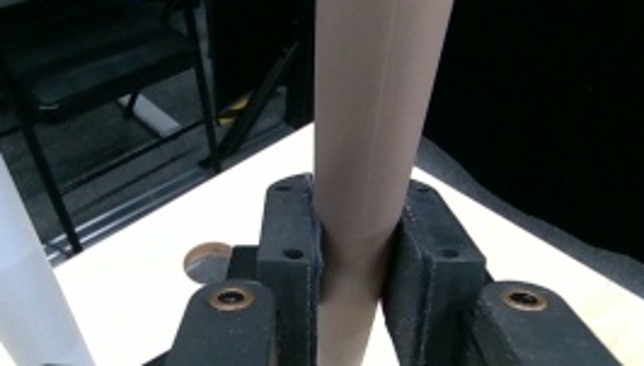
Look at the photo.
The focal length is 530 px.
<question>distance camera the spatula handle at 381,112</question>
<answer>About 7.6 cm from the camera.</answer>
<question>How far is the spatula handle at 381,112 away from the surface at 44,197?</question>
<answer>Somewhere around 147.8 cm.</answer>
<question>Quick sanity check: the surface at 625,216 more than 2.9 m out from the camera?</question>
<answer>no</answer>
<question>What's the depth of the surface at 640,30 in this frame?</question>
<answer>About 107.4 cm from the camera.</answer>
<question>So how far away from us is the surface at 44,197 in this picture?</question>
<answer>135.9 cm or so.</answer>
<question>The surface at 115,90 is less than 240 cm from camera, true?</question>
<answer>yes</answer>
